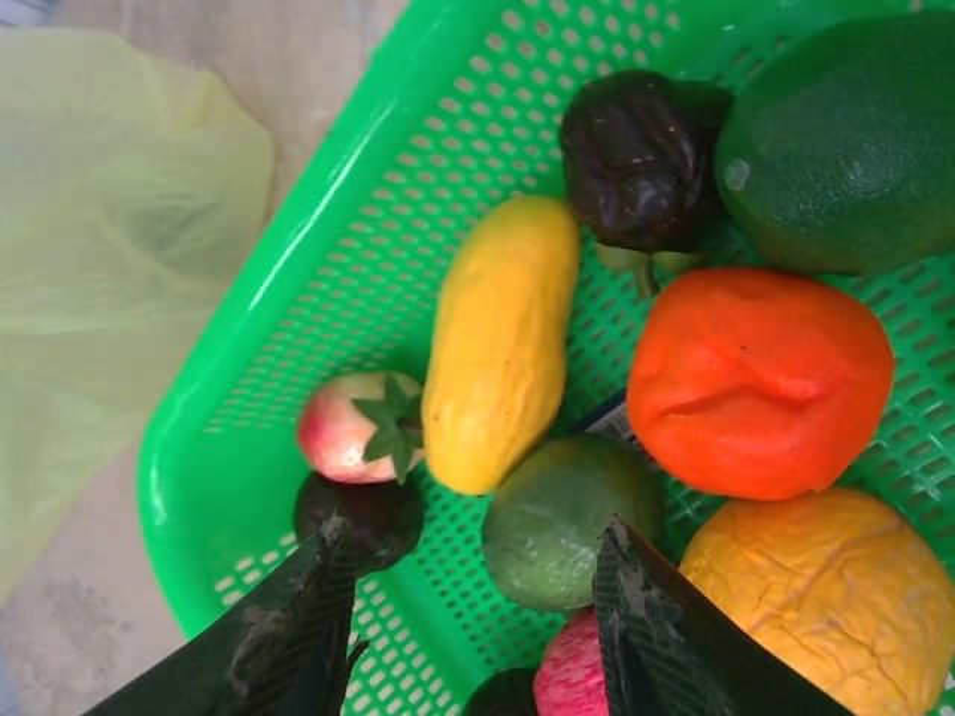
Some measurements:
<question>Actual length of the yellow fruit at <499, 343>, please.</question>
<answer>4.6 inches</answer>
<question>Straight-line distance, the bag at <138, 167> to the yellow fruit at <499, 343>?</question>
<answer>12.6 inches</answer>
<question>How wide is the yellow fruit at <499, 343> where the fingers would close on it?</question>
<answer>2.0 inches</answer>
